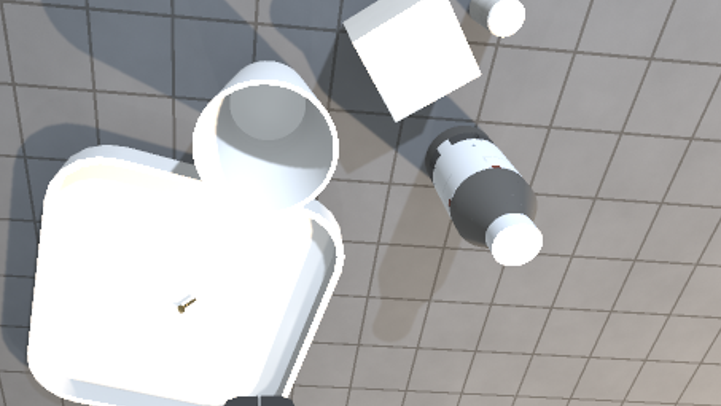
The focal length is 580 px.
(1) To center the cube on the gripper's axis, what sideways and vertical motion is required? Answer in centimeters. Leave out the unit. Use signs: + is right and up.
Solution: 8.3, 3.7
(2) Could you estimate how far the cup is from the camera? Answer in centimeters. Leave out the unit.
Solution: 44.0
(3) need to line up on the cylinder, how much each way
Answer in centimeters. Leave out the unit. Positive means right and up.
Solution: 13.8, 5.4
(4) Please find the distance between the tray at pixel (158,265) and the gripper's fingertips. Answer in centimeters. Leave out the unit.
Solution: 35.8
